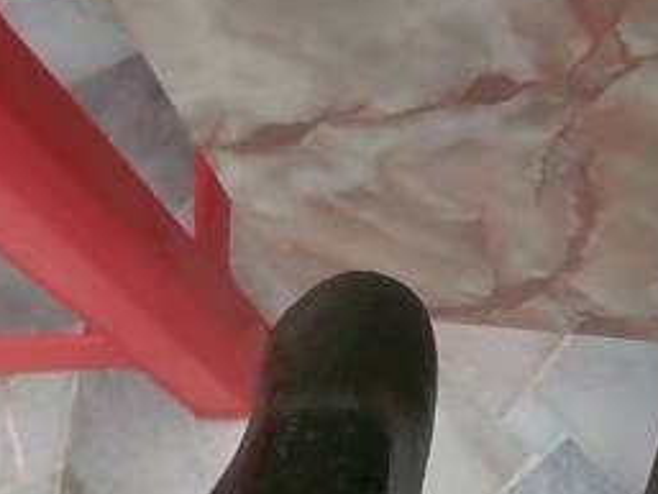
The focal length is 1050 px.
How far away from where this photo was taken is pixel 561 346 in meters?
0.751

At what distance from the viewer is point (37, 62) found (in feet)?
1.765

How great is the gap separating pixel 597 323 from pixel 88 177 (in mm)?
279

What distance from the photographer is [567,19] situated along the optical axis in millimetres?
300

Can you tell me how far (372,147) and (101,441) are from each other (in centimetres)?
49.3

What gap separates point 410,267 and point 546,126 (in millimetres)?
138

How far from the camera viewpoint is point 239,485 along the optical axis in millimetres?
70

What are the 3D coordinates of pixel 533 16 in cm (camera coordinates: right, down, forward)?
(6.0, -6.8, 30.3)

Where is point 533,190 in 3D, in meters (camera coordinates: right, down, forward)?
(0.077, -0.021, 0.391)

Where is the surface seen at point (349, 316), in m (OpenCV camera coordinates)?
(0.002, 0.007, 0.099)

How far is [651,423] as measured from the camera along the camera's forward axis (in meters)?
0.708

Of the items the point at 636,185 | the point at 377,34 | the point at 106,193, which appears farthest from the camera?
the point at 106,193

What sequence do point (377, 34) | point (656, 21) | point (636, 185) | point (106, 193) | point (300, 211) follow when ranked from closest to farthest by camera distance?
point (656, 21), point (377, 34), point (636, 185), point (300, 211), point (106, 193)

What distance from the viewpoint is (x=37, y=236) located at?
56.7 centimetres

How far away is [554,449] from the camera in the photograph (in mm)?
719

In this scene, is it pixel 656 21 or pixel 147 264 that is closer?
pixel 656 21

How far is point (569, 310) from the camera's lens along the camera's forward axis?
479 mm

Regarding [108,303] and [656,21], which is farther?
[108,303]

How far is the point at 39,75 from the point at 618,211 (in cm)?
29.9

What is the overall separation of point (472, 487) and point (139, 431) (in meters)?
0.256

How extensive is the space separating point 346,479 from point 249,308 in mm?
680

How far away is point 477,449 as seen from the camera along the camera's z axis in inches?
28.90

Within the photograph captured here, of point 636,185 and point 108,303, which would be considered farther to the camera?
point 108,303
